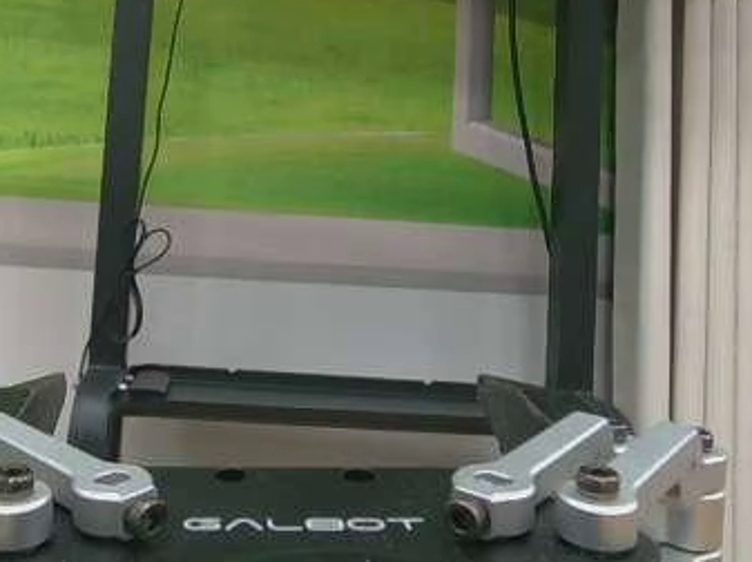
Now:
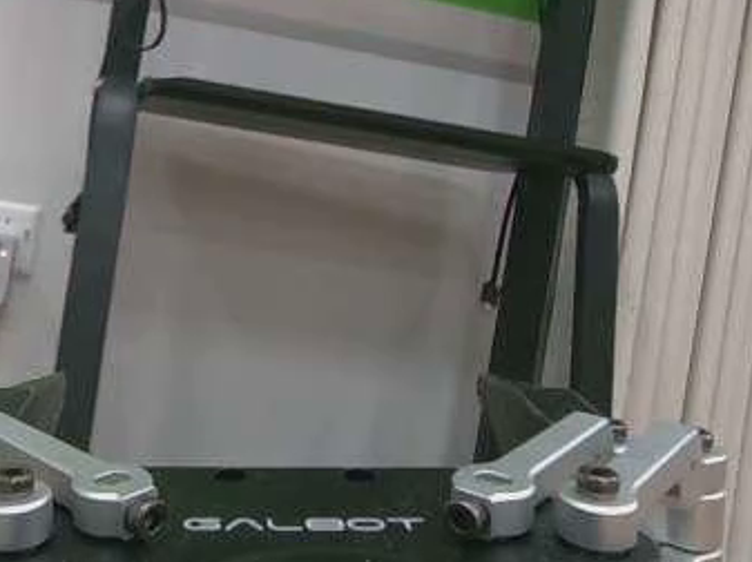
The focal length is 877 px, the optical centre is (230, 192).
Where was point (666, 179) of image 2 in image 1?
[709, 407]
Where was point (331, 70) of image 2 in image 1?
[336, 309]
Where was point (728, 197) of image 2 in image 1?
out of view
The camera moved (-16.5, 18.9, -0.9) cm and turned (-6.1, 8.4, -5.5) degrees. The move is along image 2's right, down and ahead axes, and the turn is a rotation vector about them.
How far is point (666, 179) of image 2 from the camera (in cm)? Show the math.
In image 1: (709, 407)
Lens distortion: small
With the camera's turn undone = (709, 407) rotated by (6.1, -8.4, 5.5) degrees = (529, 335)
Disparity in y = 335 - 179 = 156 px
Pixels from centre = 335 - 192 = 143 px
Depth = (focal length * move down - pixels from centre * move ahead) / disparity = (877 * 18.9 - 143 * (-0.9)) / 156 = (16575.3 - (-128.7)) / 156 = 16704 / 156 = 107.1 cm
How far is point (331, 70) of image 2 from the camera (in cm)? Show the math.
In image 1: (336, 309)
Lens distortion: small
With the camera's turn undone = (336, 309) rotated by (6.1, -8.4, 5.5) degrees = (200, 218)
Disparity in y = 218 - 70 = 148 px
Pixels from centre = 218 - 192 = 26 px
Depth = (focal length * move down - pixels from centre * move ahead) / disparity = (877 * 18.9 - 26 * (-0.9)) / 148 = (16575.3 - (-23.4)) / 148 = 16598.7 / 148 = 112.2 cm
